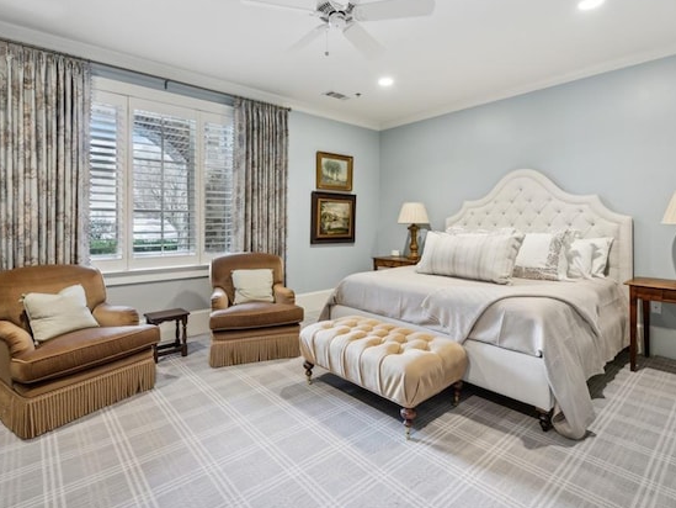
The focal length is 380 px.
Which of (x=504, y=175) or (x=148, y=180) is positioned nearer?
(x=148, y=180)

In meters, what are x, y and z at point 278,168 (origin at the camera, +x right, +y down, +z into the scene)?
(-0.74, -1.07, 4.69)

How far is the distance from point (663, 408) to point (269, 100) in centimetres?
469

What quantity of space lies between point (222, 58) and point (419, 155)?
9.84 feet

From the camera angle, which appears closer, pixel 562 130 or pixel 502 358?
pixel 502 358

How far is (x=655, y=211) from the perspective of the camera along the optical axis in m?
3.53

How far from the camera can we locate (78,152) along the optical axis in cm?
325

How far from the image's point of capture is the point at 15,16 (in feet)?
9.25

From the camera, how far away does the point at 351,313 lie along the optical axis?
3559 mm

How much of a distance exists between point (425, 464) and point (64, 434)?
6.87 ft

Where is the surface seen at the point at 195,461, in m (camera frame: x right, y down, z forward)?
(-0.76, 1.10, 1.97)

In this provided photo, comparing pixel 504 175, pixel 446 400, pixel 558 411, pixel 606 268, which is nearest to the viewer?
pixel 558 411

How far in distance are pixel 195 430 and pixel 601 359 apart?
288 cm

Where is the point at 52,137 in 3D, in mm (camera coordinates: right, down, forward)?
(-2414, -982, 3119)

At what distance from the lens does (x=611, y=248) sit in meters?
3.70

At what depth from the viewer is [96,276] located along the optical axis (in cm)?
310

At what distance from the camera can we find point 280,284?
13.5 ft

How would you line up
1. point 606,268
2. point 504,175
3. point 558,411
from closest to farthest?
point 558,411 < point 606,268 < point 504,175

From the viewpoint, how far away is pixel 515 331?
95.1 inches

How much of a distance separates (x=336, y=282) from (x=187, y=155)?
269 cm

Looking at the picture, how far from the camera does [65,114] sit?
317 cm

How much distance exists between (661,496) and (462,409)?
1.04 meters
